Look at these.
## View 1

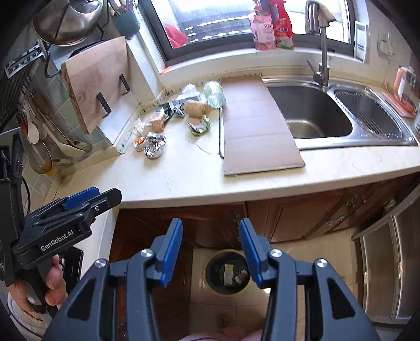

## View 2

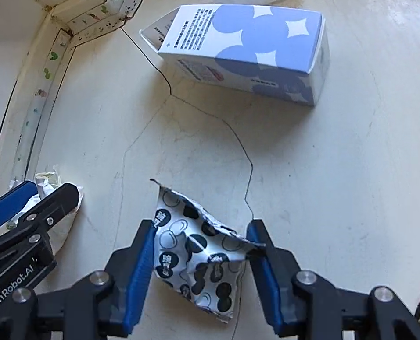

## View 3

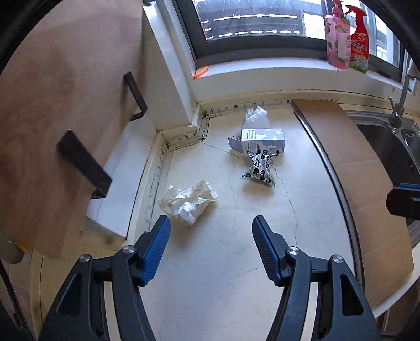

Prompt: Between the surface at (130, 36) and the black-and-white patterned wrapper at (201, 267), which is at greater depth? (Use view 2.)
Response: The more distant is the surface at (130, 36).

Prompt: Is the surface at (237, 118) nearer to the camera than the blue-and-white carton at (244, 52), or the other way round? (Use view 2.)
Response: The blue-and-white carton at (244, 52), by the look of it.

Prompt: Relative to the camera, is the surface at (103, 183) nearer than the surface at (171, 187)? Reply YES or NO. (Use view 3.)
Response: YES

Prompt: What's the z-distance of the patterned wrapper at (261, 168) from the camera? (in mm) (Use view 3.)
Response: That's 258 millimeters.

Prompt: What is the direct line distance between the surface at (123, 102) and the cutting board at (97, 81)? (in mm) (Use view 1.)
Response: The distance is about 206 millimeters.

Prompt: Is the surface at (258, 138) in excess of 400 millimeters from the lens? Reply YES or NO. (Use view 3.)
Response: NO

